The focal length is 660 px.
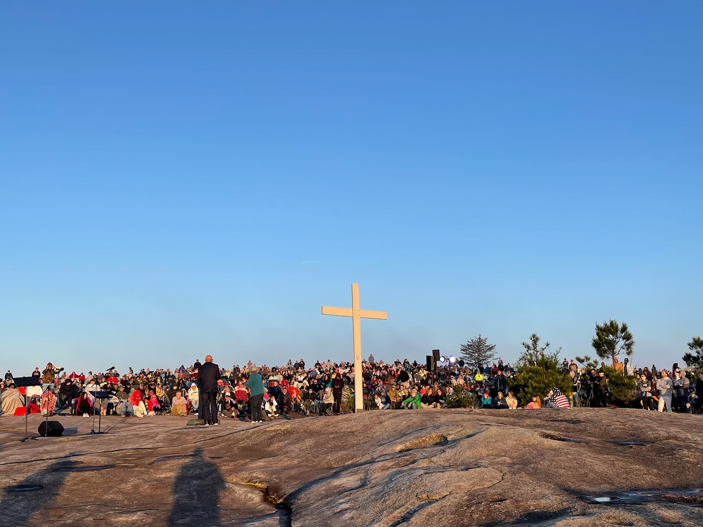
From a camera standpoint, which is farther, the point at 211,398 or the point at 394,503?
the point at 211,398

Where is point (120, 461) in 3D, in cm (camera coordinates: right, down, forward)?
(-402, 344, 1153)

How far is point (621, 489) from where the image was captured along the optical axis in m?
7.49

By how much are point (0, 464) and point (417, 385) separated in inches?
760

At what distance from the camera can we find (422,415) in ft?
44.1

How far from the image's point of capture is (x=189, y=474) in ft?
34.1

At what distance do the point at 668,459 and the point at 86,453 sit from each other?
9.83 metres

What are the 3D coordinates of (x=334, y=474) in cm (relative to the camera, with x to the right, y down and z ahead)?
(-24, 300, 945)

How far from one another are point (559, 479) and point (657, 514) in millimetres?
1739

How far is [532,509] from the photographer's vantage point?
21.4 ft

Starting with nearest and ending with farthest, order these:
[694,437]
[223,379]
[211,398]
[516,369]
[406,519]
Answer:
[406,519] → [694,437] → [211,398] → [516,369] → [223,379]

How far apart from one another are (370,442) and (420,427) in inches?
36.3

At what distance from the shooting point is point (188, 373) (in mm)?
40125

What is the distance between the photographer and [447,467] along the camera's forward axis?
326 inches

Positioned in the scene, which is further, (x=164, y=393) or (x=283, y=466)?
(x=164, y=393)

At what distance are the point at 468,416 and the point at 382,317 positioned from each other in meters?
6.11

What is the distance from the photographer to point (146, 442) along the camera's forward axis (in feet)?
45.3

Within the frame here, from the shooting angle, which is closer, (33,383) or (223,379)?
(33,383)

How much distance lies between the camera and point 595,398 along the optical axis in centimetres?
2553

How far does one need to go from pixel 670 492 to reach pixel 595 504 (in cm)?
142

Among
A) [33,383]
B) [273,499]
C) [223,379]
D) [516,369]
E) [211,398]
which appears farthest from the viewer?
[223,379]

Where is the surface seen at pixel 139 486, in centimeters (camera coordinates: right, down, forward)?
(-309, 326, 970)

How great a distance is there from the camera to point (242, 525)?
24.6 feet
